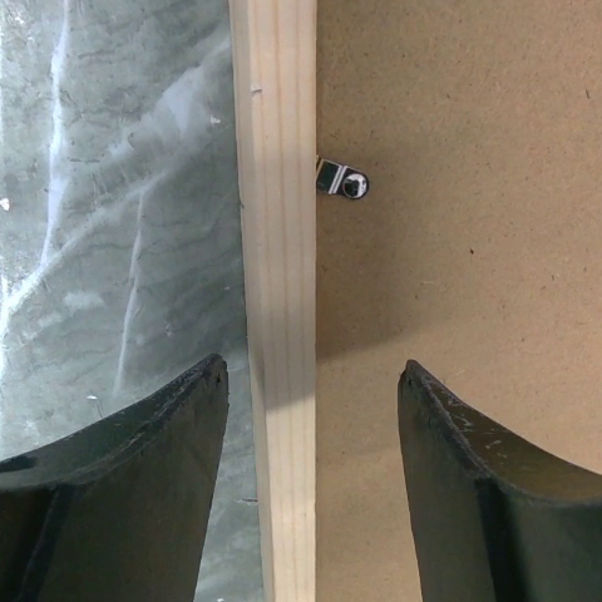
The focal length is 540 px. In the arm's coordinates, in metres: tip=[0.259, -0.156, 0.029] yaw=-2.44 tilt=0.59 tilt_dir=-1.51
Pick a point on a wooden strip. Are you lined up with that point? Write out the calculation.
Wooden strip: pixel (275, 25)
Going straight down, the gripper lands at: (312, 367)
Gap right in the image ≈ -0.009 m
Gap up in the image ≈ 0.084 m
Image right, in the arm's axes = (cos(yaw), sin(yaw)) = (cos(-2.44), sin(-2.44)) = (-0.764, -0.645)
Image up, in the arm's axes = (-sin(yaw), cos(yaw)) = (0.645, -0.764)
Move = gap right × image right + gap up × image up = -0.009 × (-0.764, -0.645) + 0.084 × (0.645, -0.764) = (0.061, -0.058) m
New position = tip + move = (0.259, -0.156) + (0.061, -0.058) = (0.320, -0.214) m
Distance to move = √(0.061² + (-0.058)²) = 0.084 m
Lined up (within 0.02 m)? 0.084 ≥ 0.02, so no
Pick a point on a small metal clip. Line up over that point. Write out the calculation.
Small metal clip: pixel (341, 181)
Going straight down, the gripper lands at: (312, 367)
Gap right in the image ≈ 0.012 m
Gap up in the image ≈ 0.049 m
Image right, in the arm's axes = (cos(yaw), sin(yaw)) = (cos(-2.44), sin(-2.44)) = (-0.764, -0.645)
Image up, in the arm's axes = (-sin(yaw), cos(yaw)) = (0.645, -0.764)
Move = gap right × image right + gap up × image up = 0.012 × (-0.764, -0.645) + 0.049 × (0.645, -0.764) = (0.022, -0.045) m
New position = tip + move = (0.259, -0.156) + (0.022, -0.045) = (0.281, -0.201) m
Distance to move = √(0.022² + (-0.045)²) = 0.050 m
Lined up before the move (within 0.02 m)? 0.050 ≥ 0.02, so no
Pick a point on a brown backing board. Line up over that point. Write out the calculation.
Brown backing board: pixel (596, 250)
Going straight down, the gripper lands at: (312, 367)
Gap right in the image ≈ 0.105 m
Gap up in the image ≈ 0.020 m
Image right, in the arm's axes = (cos(yaw), sin(yaw)) = (cos(-2.44), sin(-2.44)) = (-0.764, -0.645)
Image up, in the arm's axes = (-sin(yaw), cos(yaw)) = (0.645, -0.764)
Move = gap right × image right + gap up × image up = 0.105 × (-0.764, -0.645) + 0.020 × (0.645, -0.764) = (-0.067, -0.083) m
New position = tip + move = (0.259, -0.156) + (-0.067, -0.083) = (0.192, -0.239) m
Distance to move = √((-0.067)² + (-0.083)²) = 0.107 m
Lined up before the move (within 0.02 m)? 0.107 ≥ 0.02, so no
